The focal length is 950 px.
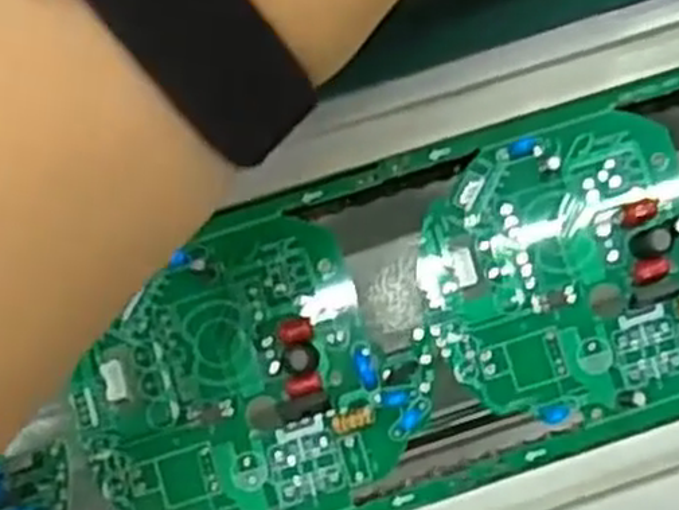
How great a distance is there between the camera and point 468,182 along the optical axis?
27.4 cm

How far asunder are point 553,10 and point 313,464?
0.482ft

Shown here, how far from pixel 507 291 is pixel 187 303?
0.092 m

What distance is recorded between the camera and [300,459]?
270 mm

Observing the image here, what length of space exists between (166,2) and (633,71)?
0.169 meters

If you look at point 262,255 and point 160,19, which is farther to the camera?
point 262,255

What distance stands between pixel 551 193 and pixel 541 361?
0.160ft

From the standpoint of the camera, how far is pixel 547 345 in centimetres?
26.8

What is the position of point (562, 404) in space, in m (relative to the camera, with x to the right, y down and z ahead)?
(0.064, 0.042, 0.265)

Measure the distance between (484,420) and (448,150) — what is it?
0.259 ft

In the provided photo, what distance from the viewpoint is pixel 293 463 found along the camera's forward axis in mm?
270

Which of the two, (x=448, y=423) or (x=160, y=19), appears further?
(x=448, y=423)

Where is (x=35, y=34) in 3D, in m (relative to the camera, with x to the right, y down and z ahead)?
(-0.045, -0.034, 0.148)

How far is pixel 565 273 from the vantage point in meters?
0.269

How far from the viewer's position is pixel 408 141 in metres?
0.274

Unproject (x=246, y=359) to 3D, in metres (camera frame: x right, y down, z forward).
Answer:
(-0.025, 0.029, 0.274)

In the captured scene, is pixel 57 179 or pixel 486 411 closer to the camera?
pixel 57 179

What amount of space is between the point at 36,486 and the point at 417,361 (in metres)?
0.109

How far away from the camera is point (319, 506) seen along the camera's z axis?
26.9 cm

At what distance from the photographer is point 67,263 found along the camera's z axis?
6.51 inches

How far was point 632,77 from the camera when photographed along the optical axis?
0.272m
